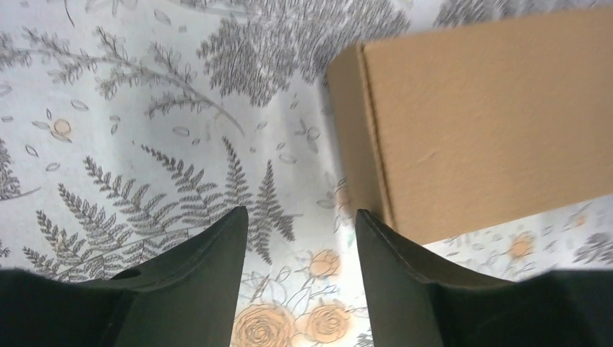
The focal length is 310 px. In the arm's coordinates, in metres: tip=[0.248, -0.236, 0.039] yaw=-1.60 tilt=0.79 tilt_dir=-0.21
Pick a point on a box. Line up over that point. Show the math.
Box: pixel (473, 105)
Where the gripper would land: (293, 202)
Error right in the picture ≈ 0.074 m
Error up in the picture ≈ 0.051 m
Picture right, in the arm's axes = (cos(yaw), sin(yaw)) = (cos(-1.60), sin(-1.60)) = (-0.029, -1.000)
Picture up, in the arm's axes = (-sin(yaw), cos(yaw)) = (1.000, -0.029)
Move = error right × picture right + error up × picture up = 0.074 × (-0.029, -1.000) + 0.051 × (1.000, -0.029) = (0.049, -0.075) m
Goal = tip + move = (0.248, -0.236) + (0.049, -0.075) = (0.297, -0.311) m
Length of the move = √(0.049² + (-0.075)²) = 0.090 m
Lined up already (within 0.02 m)? 0.090 ≥ 0.02, so no
